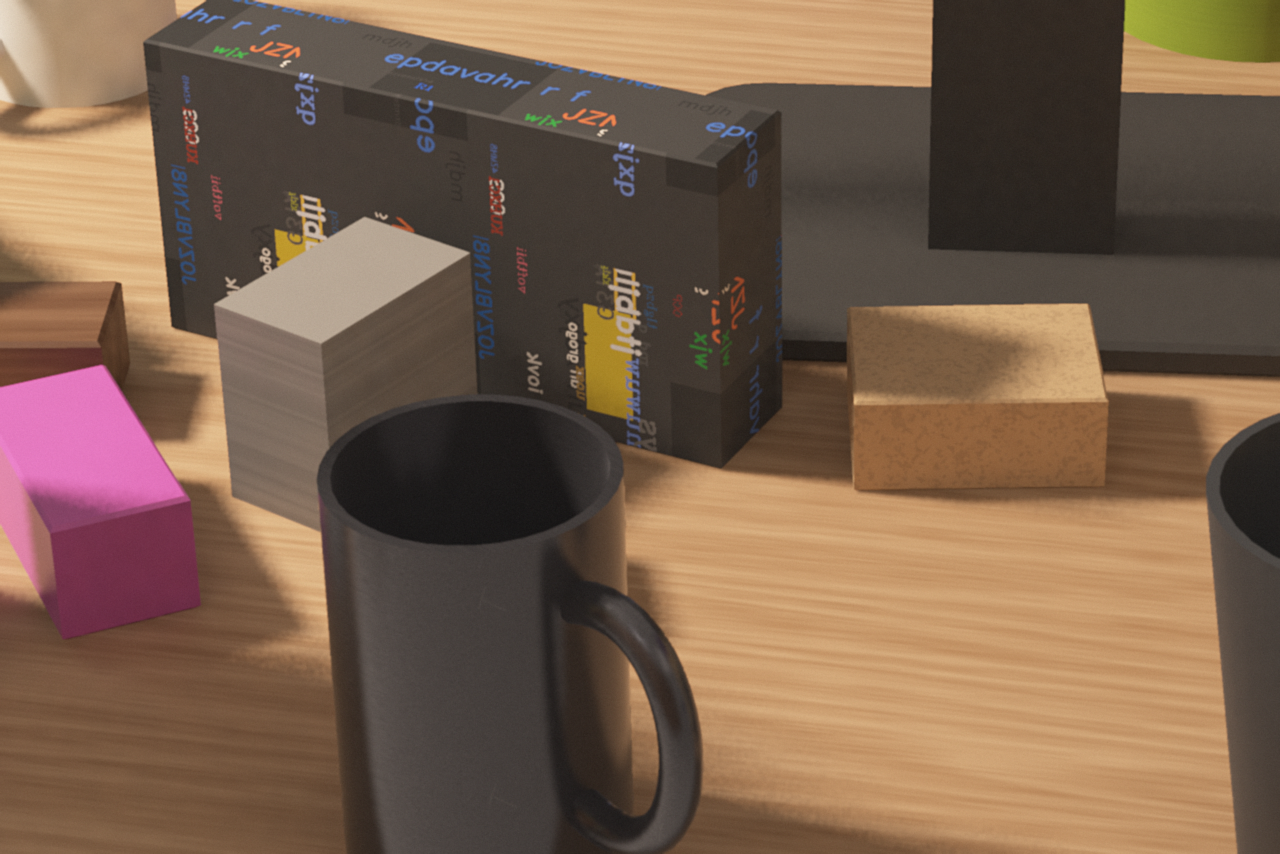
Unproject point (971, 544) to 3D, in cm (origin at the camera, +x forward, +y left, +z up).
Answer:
(97.9, -8.8, -3.1)

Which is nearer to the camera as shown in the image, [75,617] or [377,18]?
[75,617]

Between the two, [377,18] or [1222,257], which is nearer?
[1222,257]

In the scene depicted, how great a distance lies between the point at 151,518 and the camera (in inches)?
37.08

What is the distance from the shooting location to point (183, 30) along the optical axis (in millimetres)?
1049

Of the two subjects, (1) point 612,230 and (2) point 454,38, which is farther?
(2) point 454,38

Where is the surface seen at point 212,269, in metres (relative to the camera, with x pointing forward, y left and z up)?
(1.072, 0.124, 0.046)

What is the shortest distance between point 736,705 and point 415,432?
0.122 m

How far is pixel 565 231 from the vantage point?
1002 mm

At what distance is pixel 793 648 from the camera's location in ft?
3.080

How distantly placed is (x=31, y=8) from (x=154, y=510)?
0.319m

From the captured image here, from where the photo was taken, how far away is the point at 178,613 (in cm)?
95.9

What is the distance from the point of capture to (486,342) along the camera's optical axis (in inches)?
40.72

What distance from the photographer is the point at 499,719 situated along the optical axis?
2.680 feet

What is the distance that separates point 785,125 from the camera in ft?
3.865

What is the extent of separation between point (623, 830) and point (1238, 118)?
0.441m

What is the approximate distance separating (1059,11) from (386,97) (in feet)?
0.649
